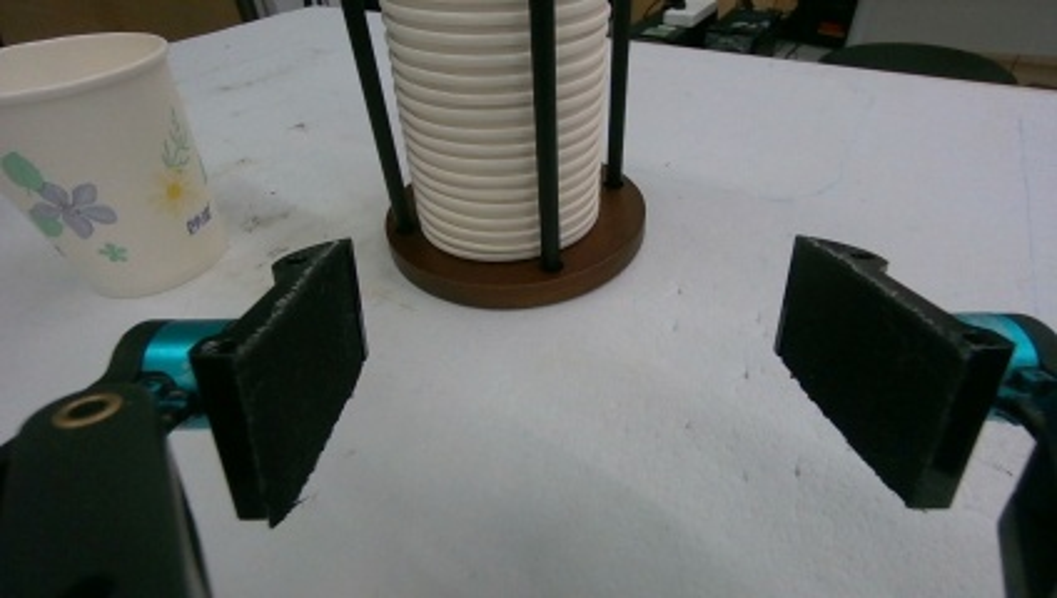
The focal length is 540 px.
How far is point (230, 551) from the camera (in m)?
0.129
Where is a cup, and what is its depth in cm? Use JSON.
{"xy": [98, 160], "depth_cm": 17.8}
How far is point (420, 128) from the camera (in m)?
0.174
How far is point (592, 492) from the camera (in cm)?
13.7
